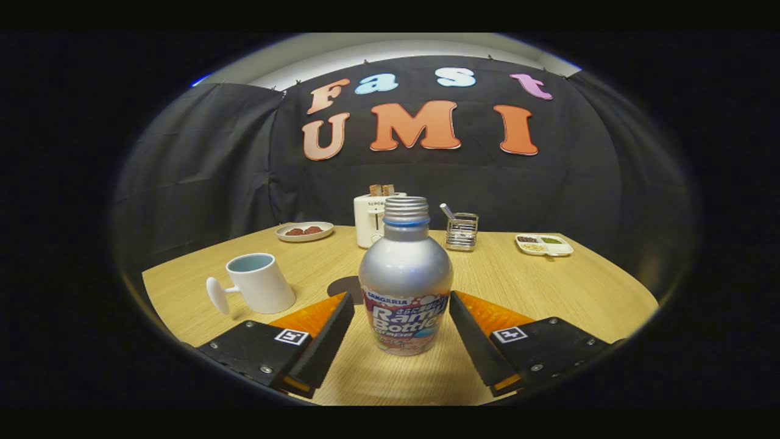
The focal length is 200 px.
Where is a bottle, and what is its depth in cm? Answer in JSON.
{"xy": [404, 275], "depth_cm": 11.5}
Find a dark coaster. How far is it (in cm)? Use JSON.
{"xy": [348, 284], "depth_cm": 31.9}
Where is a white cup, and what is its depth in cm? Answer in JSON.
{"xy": [258, 279], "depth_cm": 19.1}
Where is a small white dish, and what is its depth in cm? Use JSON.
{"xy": [294, 238], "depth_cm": 52.8}
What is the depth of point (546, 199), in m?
0.586
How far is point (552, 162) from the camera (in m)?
0.531
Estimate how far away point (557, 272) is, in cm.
29.1
